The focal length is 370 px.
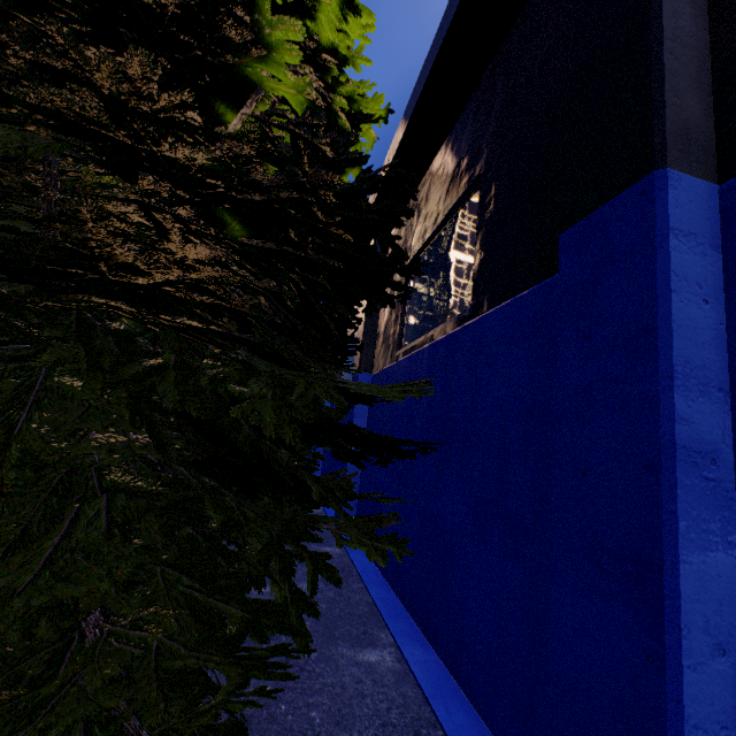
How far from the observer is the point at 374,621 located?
20.3ft

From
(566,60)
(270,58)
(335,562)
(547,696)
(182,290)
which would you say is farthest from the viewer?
(335,562)

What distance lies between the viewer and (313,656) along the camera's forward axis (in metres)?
5.05

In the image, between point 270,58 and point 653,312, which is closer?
point 270,58

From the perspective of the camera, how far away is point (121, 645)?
63.9 inches

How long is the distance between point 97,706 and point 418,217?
10.3m

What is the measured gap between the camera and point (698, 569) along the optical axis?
209 centimetres

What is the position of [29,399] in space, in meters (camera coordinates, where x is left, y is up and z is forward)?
(2.29, -0.21, 2.48)

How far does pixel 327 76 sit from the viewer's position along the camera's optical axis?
4.20 m

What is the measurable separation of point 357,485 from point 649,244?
34.1 ft

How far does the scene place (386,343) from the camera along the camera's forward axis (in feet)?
36.1

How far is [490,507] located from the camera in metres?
4.65

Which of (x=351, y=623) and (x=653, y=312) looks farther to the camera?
(x=351, y=623)

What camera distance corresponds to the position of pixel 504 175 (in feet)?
18.5

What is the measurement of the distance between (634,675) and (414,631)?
4.57 meters

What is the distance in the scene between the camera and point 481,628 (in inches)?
175

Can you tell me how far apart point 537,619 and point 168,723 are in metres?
3.59

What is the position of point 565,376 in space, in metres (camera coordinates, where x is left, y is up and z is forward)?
(-1.65, -0.07, 3.07)

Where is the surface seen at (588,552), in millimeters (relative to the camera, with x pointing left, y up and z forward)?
(-1551, -1300, 2592)

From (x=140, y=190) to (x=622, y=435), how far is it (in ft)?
9.67

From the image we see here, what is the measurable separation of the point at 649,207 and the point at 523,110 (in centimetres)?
390

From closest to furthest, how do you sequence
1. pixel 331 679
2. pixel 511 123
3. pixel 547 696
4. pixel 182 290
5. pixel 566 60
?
pixel 182 290 < pixel 547 696 < pixel 566 60 < pixel 331 679 < pixel 511 123
